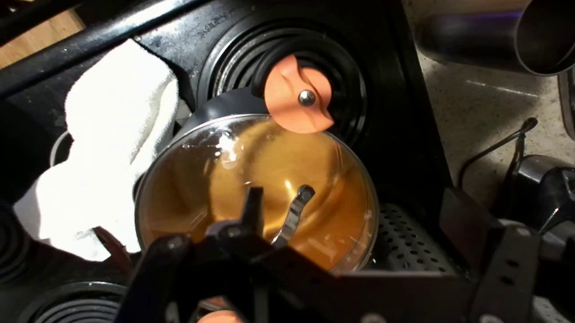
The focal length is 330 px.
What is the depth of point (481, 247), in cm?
12.8
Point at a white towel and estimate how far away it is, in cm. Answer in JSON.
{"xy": [122, 100], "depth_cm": 34.7}
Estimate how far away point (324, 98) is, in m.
0.252
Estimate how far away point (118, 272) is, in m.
0.467
